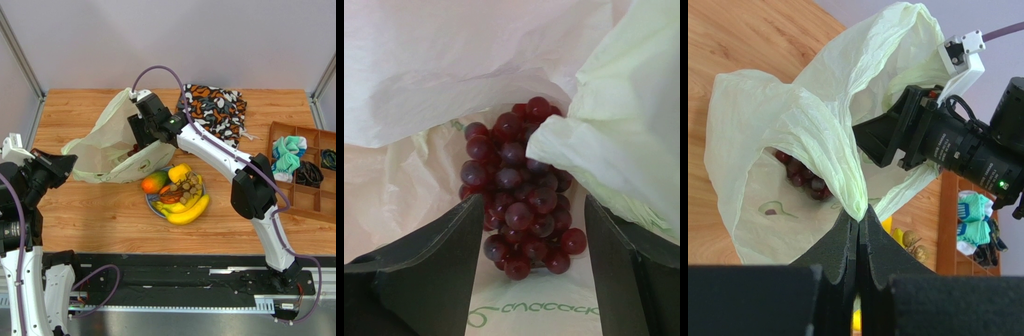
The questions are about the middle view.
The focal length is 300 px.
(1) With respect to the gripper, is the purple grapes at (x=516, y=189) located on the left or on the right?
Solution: Left.
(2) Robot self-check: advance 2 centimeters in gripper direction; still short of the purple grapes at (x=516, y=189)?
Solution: Yep.
